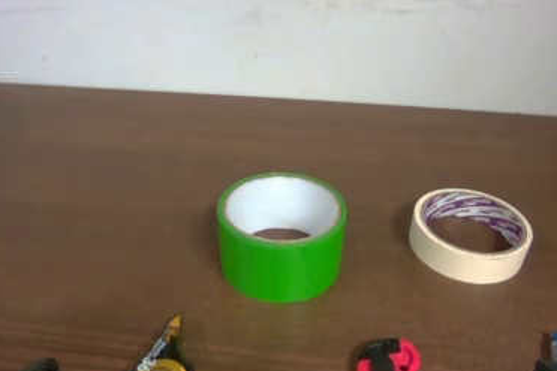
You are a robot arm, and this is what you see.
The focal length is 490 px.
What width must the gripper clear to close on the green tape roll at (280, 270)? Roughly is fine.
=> 0.08m
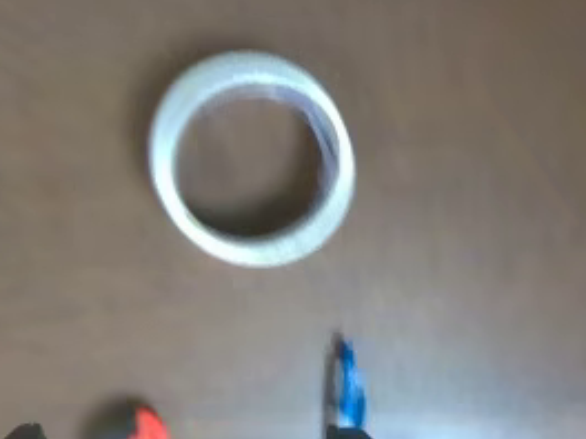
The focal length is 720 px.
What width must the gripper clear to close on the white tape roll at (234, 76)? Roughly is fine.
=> 0.09m
